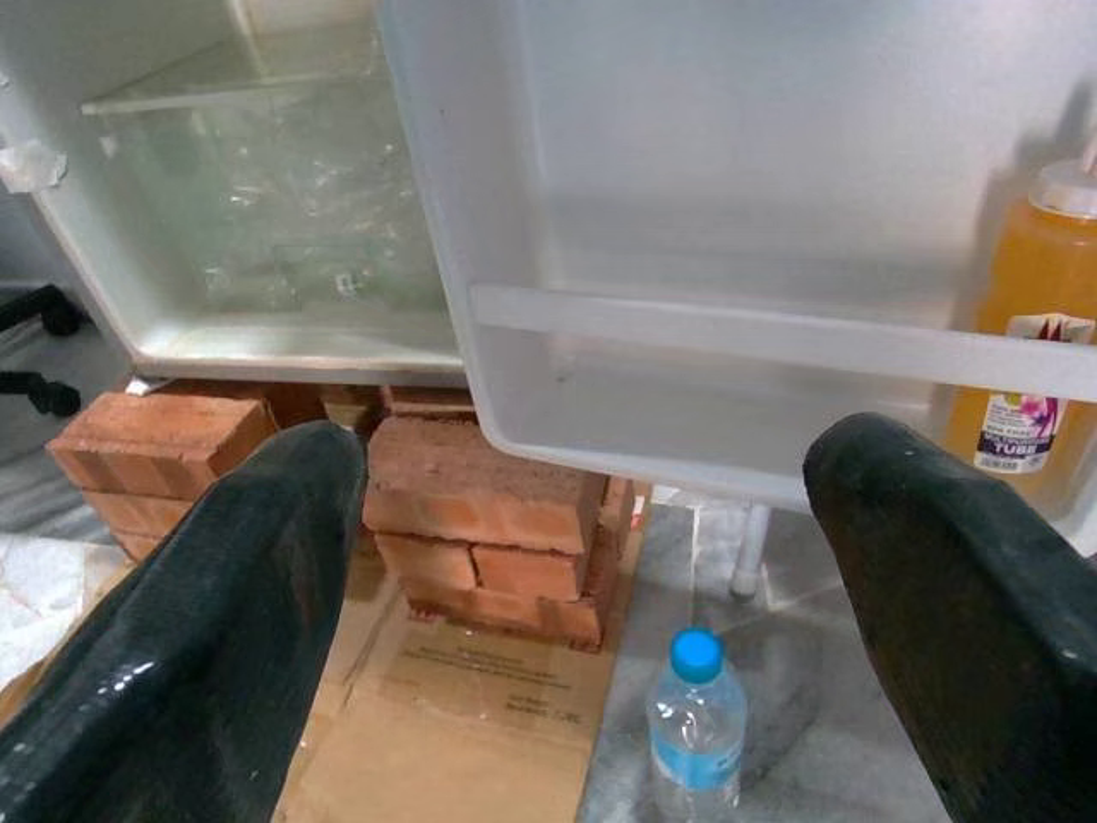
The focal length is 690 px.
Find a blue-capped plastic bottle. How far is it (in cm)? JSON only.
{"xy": [695, 702], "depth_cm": 44.0}
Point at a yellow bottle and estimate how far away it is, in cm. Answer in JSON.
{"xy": [1025, 438], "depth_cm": 33.0}
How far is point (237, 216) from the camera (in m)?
0.70
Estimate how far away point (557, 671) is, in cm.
67.5
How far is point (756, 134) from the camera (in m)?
0.36
